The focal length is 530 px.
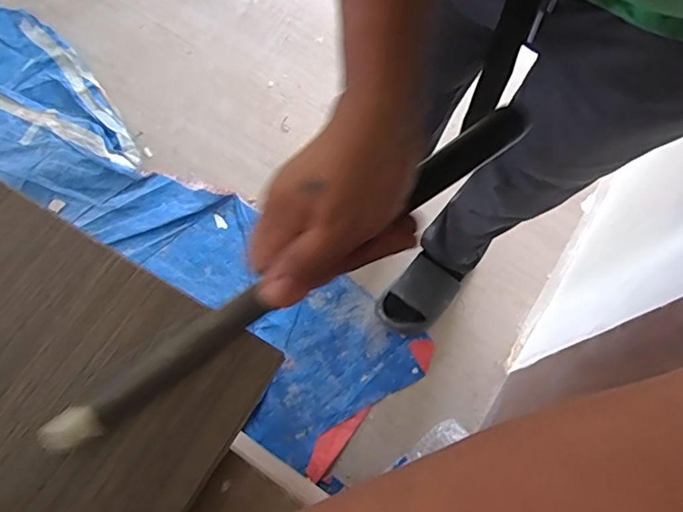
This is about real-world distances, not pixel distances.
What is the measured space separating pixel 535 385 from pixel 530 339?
0.243 meters

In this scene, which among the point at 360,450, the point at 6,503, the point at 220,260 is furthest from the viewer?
the point at 220,260

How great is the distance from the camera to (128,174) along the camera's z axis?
45.95 inches

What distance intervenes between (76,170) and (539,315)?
103.5 centimetres

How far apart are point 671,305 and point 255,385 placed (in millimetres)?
464

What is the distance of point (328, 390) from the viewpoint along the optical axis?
1.031 m

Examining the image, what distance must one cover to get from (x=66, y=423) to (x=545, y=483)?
0.751 feet

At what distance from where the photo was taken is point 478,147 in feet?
1.115

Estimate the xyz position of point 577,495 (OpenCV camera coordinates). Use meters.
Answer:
(0.049, 0.050, 0.110)

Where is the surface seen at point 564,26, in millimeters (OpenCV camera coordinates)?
(199, -204, 467)

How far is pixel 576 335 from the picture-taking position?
772 millimetres

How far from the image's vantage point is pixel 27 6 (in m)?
1.316

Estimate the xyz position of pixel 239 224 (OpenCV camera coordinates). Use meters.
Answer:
(-0.217, -0.067, 1.122)

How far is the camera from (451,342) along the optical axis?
3.482 feet

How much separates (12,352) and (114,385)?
0.060m

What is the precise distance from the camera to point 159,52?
1.301m

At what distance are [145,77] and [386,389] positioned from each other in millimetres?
929

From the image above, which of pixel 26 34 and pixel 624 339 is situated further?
pixel 26 34

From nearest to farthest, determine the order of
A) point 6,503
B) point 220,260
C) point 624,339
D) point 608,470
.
point 608,470 < point 6,503 < point 624,339 < point 220,260

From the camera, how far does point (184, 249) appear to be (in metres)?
1.117

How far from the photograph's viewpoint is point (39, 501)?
25.1cm

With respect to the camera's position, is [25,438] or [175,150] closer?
[25,438]

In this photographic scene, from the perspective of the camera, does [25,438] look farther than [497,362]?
No
